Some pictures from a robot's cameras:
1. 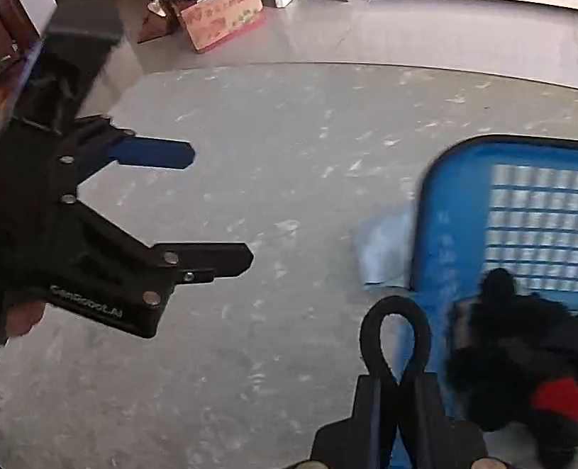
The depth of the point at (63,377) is 0.368 meters.
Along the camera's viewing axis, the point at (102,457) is 0.308 meters out.
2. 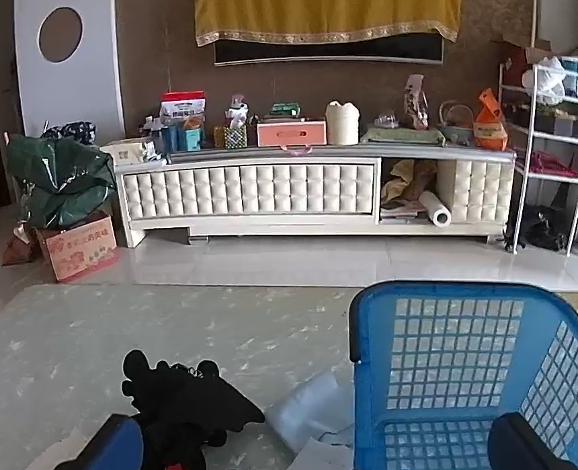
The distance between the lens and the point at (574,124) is 1.407 meters.
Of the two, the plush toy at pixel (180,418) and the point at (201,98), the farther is the point at (201,98).
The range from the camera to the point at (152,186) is 1.741 meters.
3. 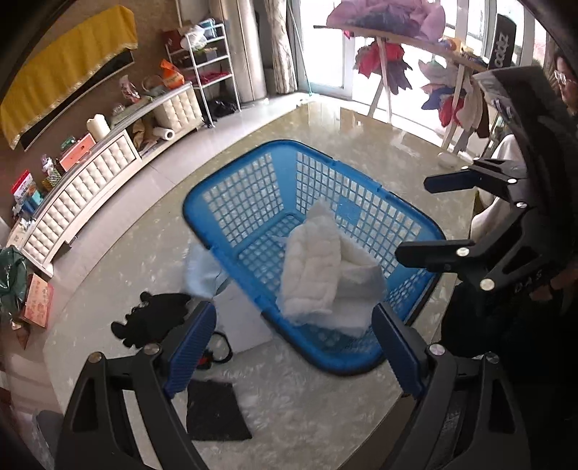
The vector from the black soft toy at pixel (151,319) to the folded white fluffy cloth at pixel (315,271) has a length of 0.229 meters.
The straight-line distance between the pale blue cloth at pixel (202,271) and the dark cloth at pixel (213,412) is 0.215 meters.
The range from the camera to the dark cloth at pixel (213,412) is 0.215 meters.
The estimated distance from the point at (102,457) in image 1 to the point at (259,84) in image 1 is 0.450 meters.
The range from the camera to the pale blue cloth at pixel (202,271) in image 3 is 0.329 meters.
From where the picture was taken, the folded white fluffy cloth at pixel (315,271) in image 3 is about 0.245 meters away.
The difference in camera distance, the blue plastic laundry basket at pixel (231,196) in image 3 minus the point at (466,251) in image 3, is 0.191 meters.
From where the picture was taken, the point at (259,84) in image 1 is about 0.538 meters away.
